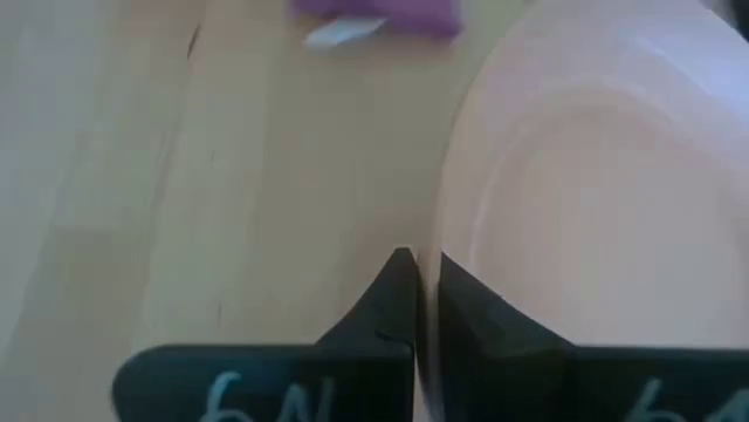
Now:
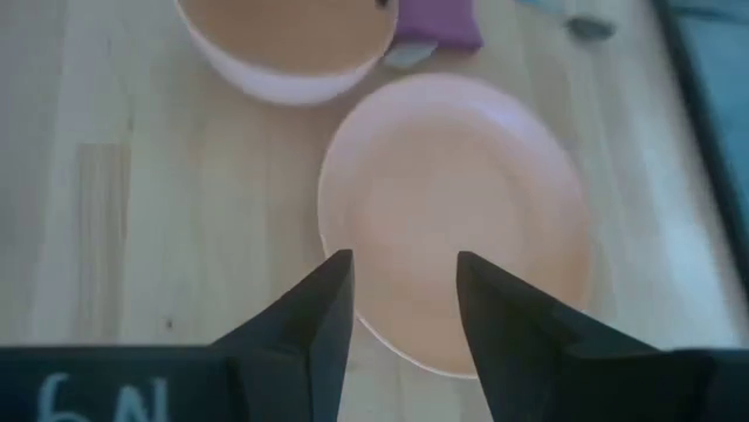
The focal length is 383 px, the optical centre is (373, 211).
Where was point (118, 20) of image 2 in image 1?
out of view
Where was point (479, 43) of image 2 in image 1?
[460, 28]
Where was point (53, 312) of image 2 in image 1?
out of view
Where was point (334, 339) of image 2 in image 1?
on the gripper
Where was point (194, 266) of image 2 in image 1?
out of view
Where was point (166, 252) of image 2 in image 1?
out of view
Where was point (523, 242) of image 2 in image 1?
hidden
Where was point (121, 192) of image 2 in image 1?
out of view
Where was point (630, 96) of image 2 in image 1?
hidden
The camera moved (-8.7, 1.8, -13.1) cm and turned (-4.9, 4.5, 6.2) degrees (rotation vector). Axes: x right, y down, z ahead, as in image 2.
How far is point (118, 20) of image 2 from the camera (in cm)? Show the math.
Same point in image 1: out of view, so can't triangulate
Depth ≈ 31.1 cm
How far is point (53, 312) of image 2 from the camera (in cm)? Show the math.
Same point in image 1: out of view, so can't triangulate
Depth ≈ 24.4 cm
